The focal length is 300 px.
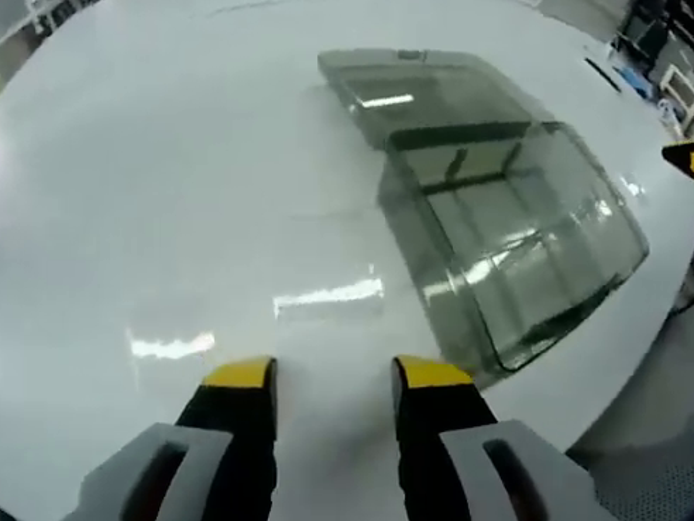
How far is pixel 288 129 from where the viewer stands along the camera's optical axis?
0.19 m

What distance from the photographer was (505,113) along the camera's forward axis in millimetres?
207

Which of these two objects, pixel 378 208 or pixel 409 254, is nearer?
pixel 409 254

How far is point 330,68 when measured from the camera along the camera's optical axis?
7.38 inches

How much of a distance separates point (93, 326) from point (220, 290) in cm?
8.5

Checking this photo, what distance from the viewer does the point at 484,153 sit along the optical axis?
6.67 inches

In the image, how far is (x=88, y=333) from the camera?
0.392 ft

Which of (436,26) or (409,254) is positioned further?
(436,26)

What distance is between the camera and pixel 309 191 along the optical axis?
6.77 inches

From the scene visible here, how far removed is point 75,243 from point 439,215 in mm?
240

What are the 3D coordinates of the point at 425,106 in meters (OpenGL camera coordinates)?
(0.059, 0.110, -0.193)

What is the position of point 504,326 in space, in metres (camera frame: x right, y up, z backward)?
(0.087, -0.038, -0.148)

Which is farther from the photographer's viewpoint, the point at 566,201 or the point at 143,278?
the point at 566,201

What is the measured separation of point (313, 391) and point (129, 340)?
0.328 ft

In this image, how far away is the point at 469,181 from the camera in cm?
18.6

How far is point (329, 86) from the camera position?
218 millimetres

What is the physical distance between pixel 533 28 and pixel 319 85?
2.115ft

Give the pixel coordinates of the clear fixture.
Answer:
(502,226)
